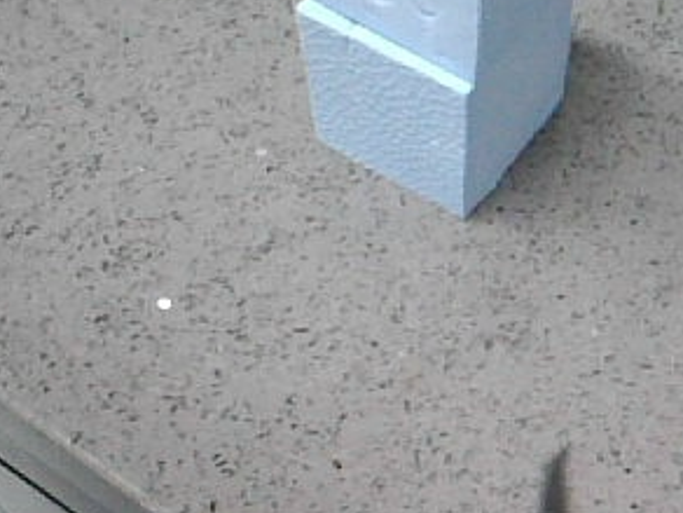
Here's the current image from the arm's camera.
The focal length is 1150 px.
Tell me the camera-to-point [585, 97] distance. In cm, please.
39.2 centimetres.
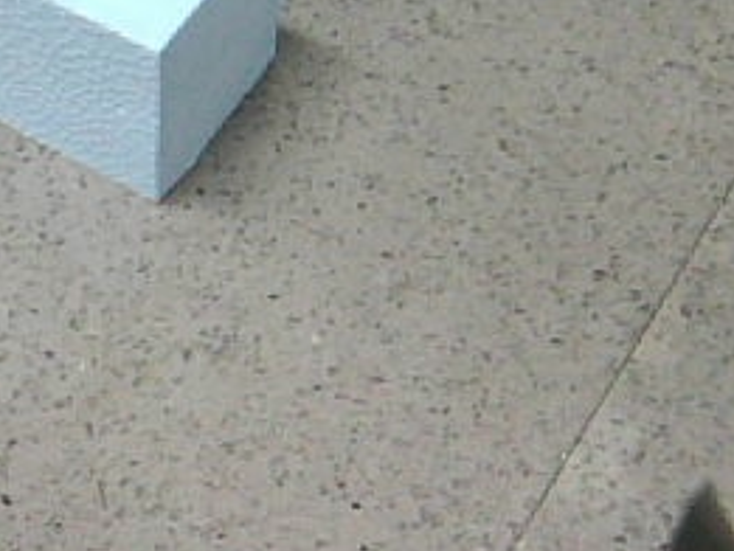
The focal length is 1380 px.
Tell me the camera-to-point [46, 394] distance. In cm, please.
32.8 centimetres.
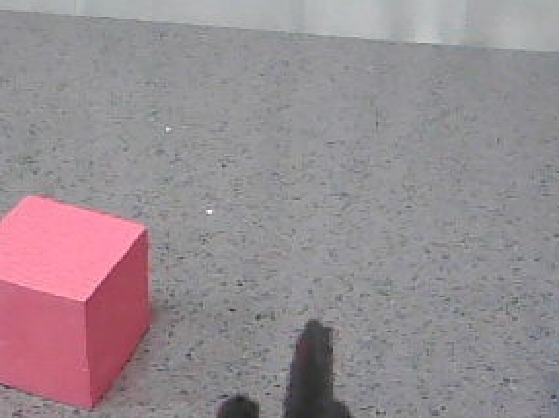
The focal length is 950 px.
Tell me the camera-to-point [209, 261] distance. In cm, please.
51.2 centimetres.
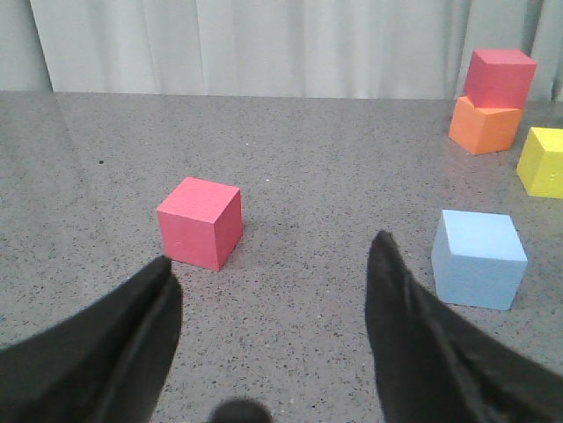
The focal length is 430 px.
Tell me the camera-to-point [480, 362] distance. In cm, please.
7.0 centimetres.
